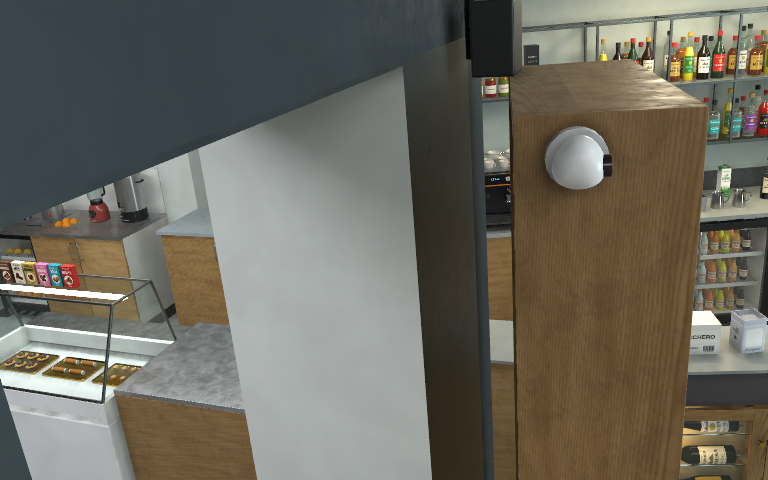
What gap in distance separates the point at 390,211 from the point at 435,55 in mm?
374

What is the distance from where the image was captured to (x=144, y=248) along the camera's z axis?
18.700 feet

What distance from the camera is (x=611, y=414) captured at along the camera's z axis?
4.185 ft

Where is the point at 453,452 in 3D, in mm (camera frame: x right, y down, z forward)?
(187, 573, 1845)

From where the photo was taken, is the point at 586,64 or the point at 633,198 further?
the point at 586,64

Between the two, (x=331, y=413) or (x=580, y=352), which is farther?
(x=331, y=413)

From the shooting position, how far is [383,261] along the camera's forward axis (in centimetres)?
148.4

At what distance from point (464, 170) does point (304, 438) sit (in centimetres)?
81.1

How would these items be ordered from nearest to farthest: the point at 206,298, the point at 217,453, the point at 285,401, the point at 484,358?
the point at 285,401 < the point at 484,358 < the point at 217,453 < the point at 206,298

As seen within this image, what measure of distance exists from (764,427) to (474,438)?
4.306ft

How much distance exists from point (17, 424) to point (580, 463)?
322.5 centimetres

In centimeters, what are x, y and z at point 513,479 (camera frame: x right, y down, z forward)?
(56.4, 104.3, 297.7)

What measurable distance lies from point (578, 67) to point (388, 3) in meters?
0.601

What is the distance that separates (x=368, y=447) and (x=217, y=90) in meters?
1.163

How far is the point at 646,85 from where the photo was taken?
1.296m

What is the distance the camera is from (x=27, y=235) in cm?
574.6

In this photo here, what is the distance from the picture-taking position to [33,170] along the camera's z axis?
525 mm

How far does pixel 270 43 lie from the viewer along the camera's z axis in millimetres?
849

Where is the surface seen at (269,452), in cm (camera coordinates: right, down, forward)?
(-30.2, 56.1, 180.6)

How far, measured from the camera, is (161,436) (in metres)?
3.302

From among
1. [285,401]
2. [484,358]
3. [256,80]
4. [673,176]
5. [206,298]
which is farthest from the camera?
[206,298]

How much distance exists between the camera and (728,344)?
2736mm

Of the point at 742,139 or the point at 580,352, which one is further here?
the point at 742,139
